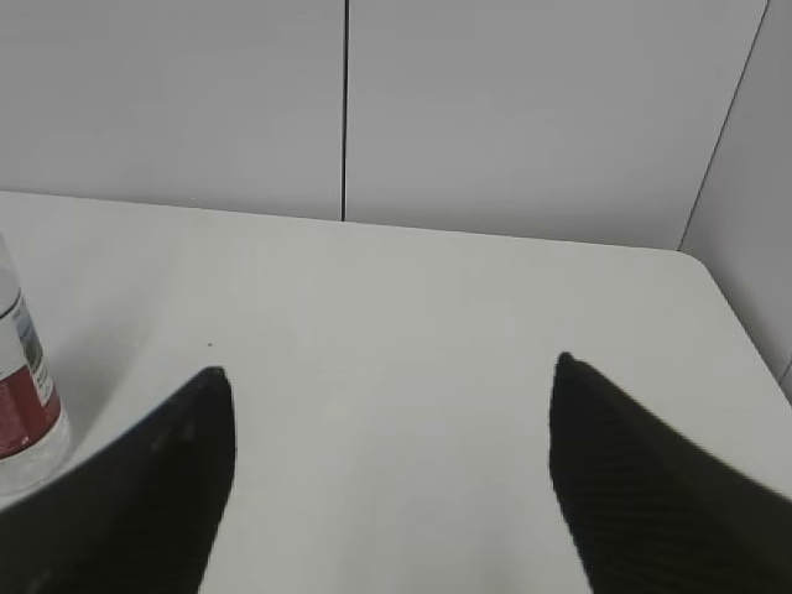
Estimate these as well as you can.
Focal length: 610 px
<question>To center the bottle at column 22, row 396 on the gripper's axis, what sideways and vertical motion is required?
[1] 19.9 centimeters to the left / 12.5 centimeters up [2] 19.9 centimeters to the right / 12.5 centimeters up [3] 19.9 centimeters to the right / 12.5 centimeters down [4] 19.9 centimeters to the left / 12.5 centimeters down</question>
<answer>[4]</answer>
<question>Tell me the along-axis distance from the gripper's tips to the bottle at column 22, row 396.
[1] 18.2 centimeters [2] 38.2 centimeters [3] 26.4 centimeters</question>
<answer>[1]</answer>
